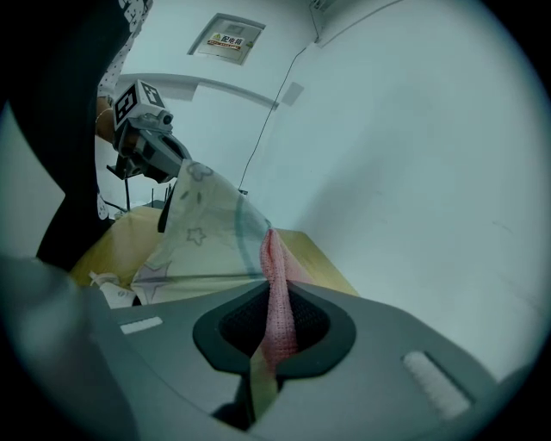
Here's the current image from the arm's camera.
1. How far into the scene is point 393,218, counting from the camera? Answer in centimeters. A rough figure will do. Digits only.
24
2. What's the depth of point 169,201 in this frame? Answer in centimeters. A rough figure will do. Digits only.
16
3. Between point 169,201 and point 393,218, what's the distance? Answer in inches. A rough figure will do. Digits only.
17
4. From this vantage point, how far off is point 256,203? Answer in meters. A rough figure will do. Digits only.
1.11
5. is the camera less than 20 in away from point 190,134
no
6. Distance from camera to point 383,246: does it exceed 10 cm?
yes
